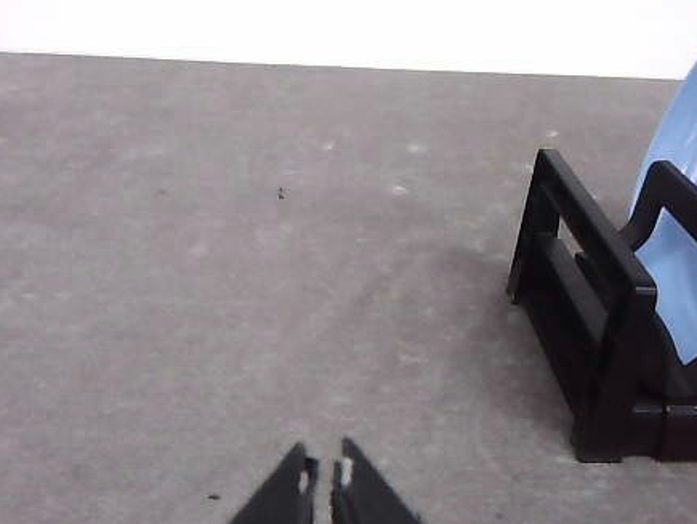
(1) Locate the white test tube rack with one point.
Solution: white test tube rack not visible
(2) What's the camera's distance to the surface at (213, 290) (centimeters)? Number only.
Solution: 36.6
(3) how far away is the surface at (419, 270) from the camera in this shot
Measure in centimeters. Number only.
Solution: 39.3
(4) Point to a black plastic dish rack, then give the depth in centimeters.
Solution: (624, 329), 24.9 cm
